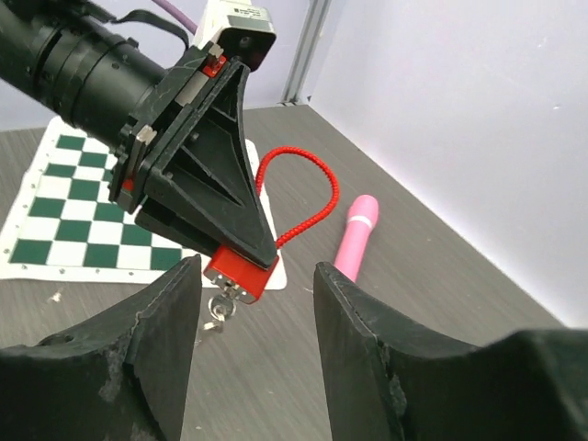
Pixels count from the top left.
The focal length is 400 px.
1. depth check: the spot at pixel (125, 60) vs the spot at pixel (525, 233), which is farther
spot at pixel (525, 233)
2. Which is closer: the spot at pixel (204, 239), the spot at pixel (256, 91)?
spot at pixel (204, 239)
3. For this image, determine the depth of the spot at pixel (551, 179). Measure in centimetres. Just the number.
60.0
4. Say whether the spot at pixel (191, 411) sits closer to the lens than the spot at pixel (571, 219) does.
Yes.
